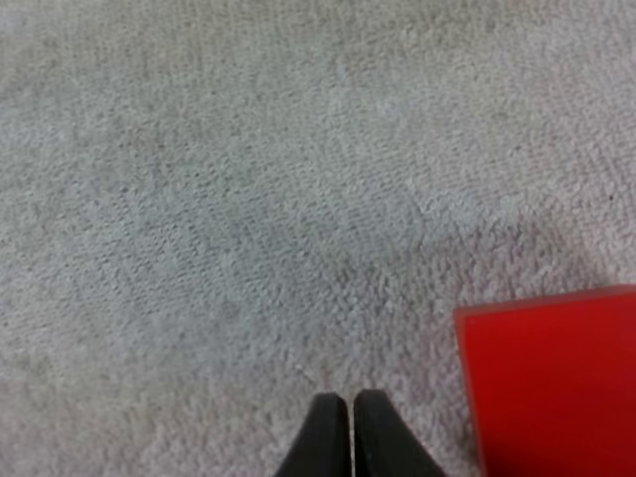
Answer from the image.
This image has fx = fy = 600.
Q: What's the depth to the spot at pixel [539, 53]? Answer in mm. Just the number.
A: 151
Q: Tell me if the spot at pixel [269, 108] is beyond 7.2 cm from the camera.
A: Yes.
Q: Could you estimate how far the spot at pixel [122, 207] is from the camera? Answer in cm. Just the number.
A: 17.2
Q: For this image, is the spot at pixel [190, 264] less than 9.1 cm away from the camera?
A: No.
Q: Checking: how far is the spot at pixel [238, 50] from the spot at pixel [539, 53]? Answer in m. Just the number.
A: 0.079
